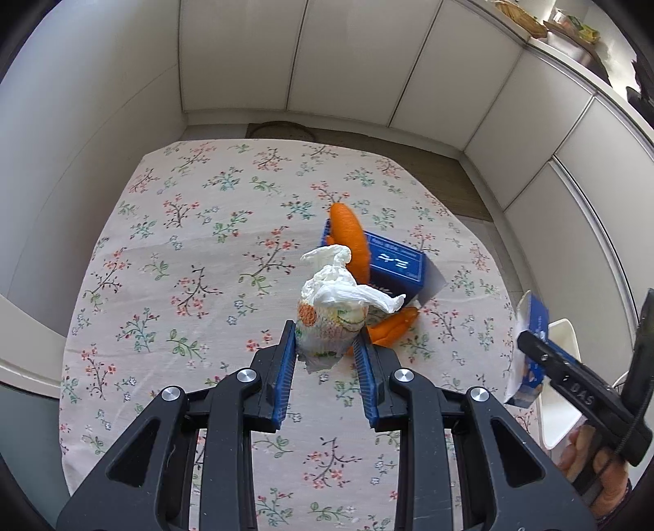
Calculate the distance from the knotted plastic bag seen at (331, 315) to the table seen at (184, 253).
21.7 cm
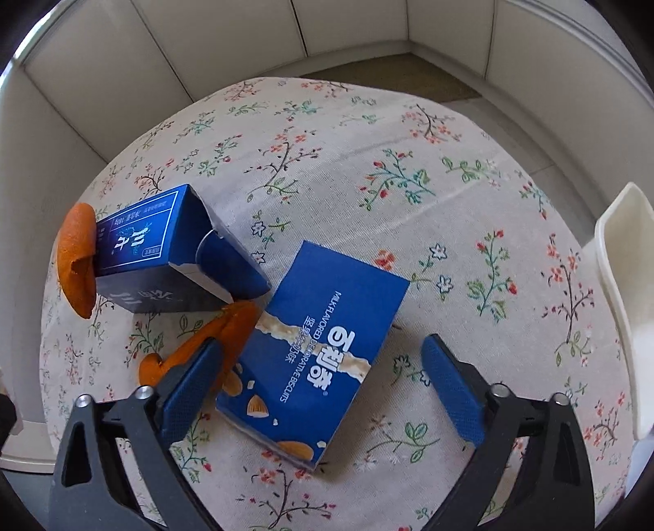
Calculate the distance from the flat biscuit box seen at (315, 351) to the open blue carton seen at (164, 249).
7.5 cm
